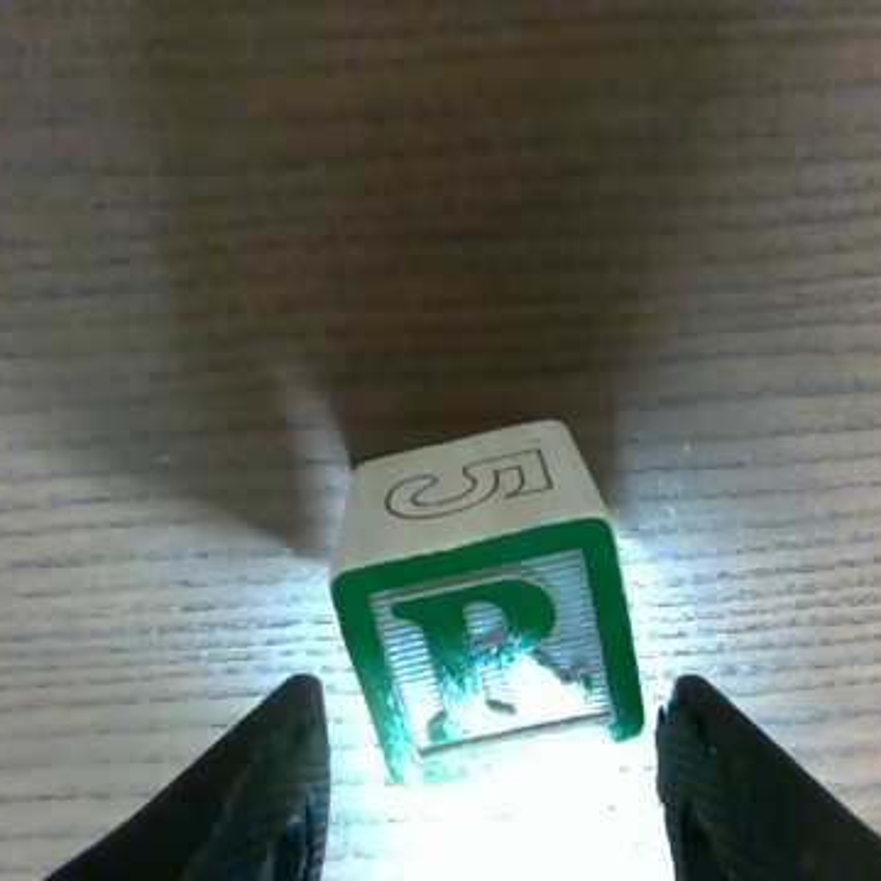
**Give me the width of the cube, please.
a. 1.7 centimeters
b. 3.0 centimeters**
b

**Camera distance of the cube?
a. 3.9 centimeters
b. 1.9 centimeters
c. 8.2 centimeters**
c

